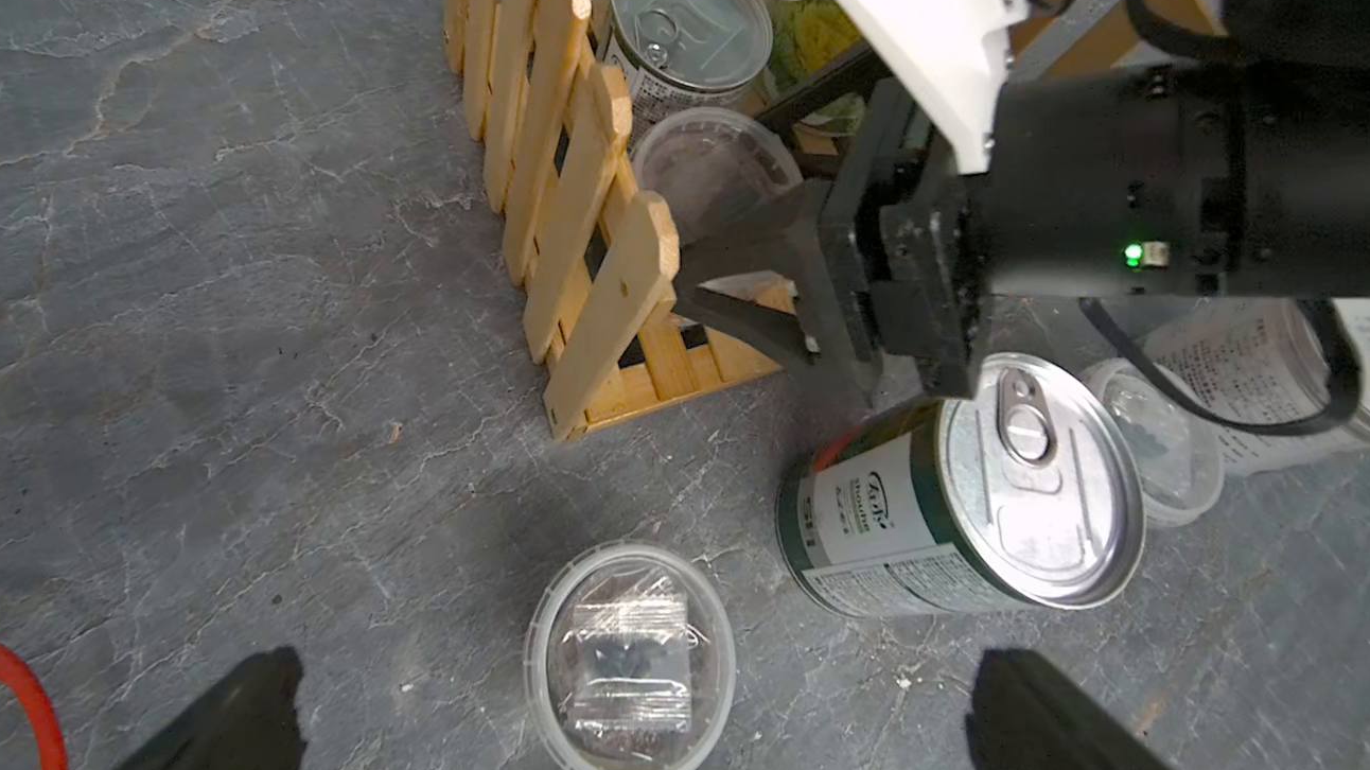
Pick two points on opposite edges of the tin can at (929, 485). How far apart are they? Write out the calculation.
True span ≈ 12.8 cm
Edge pixels: (781, 491), (1135, 477)
Span in the image = √((1135 − 781)² + (491 − 477)²) = 354 px
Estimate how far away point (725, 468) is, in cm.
32.5
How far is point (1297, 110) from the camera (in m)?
0.147
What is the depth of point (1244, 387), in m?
0.337
